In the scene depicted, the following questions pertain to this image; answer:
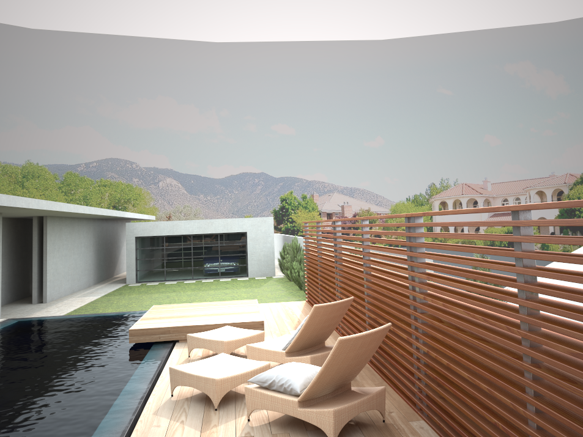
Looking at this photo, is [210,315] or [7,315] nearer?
[210,315]

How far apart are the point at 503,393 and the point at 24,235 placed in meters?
20.9

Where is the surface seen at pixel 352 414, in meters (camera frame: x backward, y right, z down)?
(-4.36, 0.47, 1.52)

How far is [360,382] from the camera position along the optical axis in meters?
5.84

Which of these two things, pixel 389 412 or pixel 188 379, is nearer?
pixel 389 412

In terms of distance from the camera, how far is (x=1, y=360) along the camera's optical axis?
7.70m

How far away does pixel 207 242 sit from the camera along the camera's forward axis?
2562cm

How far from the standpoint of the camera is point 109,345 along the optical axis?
8.36 metres

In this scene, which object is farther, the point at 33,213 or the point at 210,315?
the point at 33,213

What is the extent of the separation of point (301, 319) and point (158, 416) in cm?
491

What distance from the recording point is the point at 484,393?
11.8 ft

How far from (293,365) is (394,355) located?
1145 mm

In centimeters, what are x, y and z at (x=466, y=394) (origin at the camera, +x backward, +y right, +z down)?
(-387, 122, 122)

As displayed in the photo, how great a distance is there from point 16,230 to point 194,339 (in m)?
15.6

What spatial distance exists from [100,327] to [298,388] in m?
6.52

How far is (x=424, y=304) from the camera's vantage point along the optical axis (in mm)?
4640

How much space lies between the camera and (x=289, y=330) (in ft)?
29.1

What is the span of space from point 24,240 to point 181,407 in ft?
59.2

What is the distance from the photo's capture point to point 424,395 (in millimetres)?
4725

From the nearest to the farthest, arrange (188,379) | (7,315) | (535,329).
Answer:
(535,329) < (188,379) < (7,315)

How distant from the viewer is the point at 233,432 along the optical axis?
4.63m

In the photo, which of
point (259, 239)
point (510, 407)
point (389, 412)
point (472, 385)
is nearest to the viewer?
point (510, 407)

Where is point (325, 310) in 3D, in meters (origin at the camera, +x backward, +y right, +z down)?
(-5.98, 0.37, 1.00)
